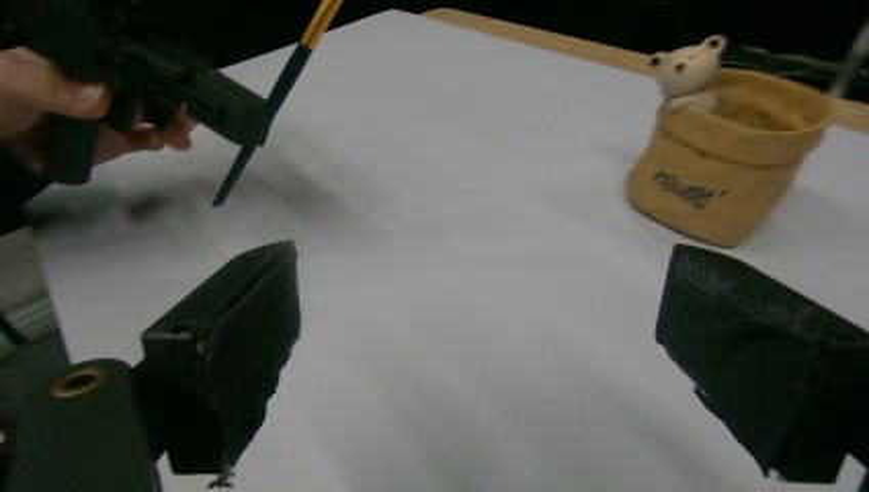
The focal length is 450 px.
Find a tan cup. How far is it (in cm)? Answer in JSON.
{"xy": [710, 179], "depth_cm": 23.7}
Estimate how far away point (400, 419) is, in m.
0.20
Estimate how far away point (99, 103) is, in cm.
22.5
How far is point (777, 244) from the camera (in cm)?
25.9
